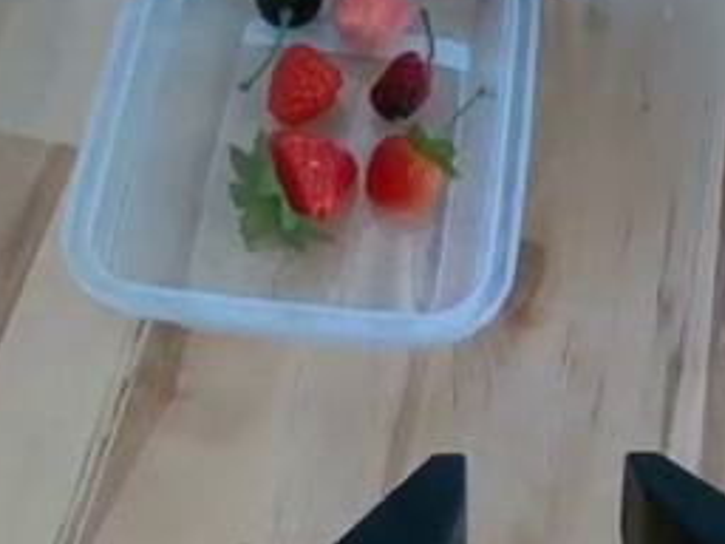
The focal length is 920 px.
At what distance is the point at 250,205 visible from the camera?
1.019 feet

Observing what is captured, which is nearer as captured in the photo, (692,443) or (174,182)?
(692,443)

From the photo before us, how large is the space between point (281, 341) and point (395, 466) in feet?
0.18

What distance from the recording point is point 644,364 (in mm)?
284

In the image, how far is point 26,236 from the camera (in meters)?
0.31

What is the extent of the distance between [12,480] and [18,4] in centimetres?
17.3

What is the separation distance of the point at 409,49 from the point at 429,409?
132 millimetres

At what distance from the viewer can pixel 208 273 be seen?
0.30 m

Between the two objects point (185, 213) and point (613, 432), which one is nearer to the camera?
point (613, 432)

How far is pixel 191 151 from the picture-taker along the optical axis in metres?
0.32

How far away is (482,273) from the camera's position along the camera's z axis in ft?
0.94

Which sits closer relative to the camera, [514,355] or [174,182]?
[514,355]

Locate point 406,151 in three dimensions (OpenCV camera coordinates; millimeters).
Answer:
(15, -39, 305)

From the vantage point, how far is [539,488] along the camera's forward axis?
271 mm

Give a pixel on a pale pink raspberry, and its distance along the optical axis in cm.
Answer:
(372, 7), 32.7 cm

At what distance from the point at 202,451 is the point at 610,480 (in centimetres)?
12.4

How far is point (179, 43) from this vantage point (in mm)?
340

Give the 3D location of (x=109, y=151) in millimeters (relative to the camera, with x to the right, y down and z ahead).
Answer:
(-78, -37, 301)

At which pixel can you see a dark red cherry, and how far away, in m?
[400, 89], 0.311 m
